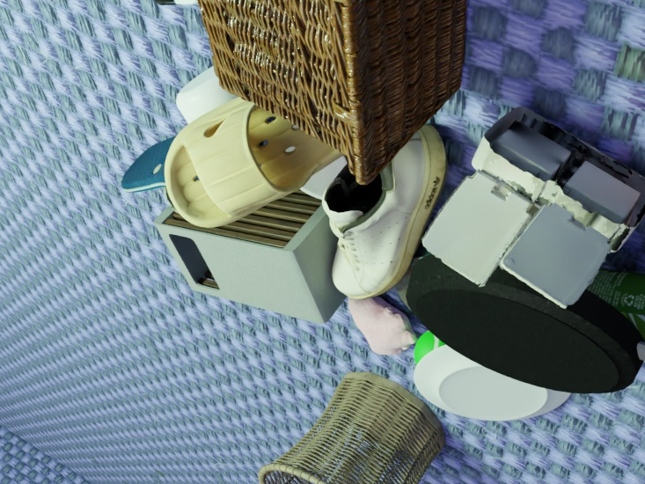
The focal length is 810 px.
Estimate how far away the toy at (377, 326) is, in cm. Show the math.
Opposite edges: (365, 298), (400, 353)
Physical size ≈ 8.4 cm
Size in the image = sqrt((400 - 365)^2 + (353 - 298)^2) = 65 px
Distance = focal length * physical size / size in the image = 810 * 8.4 / 65 = 104.7 cm
